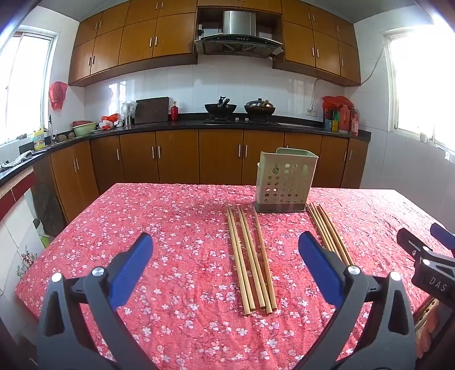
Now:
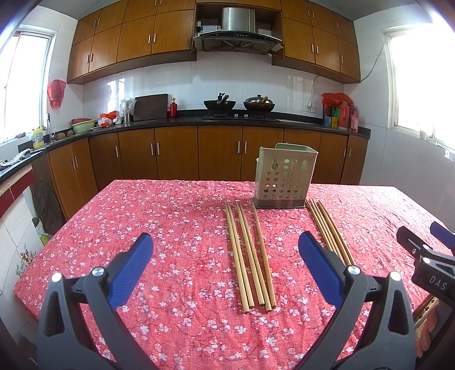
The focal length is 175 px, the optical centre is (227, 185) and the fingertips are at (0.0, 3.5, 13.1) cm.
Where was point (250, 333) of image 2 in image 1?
[251, 335]
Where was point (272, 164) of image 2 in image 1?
[273, 169]
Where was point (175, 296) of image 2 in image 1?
[177, 298]
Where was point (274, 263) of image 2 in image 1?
[275, 266]
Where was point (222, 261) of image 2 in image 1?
[224, 265]
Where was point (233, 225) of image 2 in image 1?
[234, 229]
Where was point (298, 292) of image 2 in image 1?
[298, 295]
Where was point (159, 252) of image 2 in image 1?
[161, 256]
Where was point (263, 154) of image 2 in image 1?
[264, 159]
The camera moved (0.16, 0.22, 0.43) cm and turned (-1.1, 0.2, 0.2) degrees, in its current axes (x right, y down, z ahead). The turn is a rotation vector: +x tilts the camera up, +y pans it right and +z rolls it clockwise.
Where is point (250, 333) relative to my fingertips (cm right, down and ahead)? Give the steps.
In image 1: (251, 335)
Lens distortion: too large to triangulate
Estimated depth: about 14.4 cm
Right of the camera: about 2.6 cm
Down from the camera: about 16.7 cm
Offset = (right, down, depth) - fingertips = (2.6, 16.7, 14.4) - (0.0, 3.5, 13.1) = (2.6, 13.2, 1.3) cm
Would the fingertips close on that exact spot? no
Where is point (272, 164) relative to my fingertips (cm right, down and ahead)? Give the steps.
In image 1: (273, 169)
Lens distortion: small
Without the rotation = (273, 169) rotated by (1.1, -0.2, -0.2) degrees = (272, 165)
Parallax in y = 165 - 164 = 1 px, too small to triangulate
Estimated depth: about 35.7 cm
Right of the camera: about 9.6 cm
Down from the camera: about -4.4 cm
Offset = (right, down, depth) - fingertips = (9.6, -4.4, 35.7) - (0.0, 3.5, 13.1) = (9.6, -7.9, 22.6) cm
Would the fingertips close on that exact spot? no
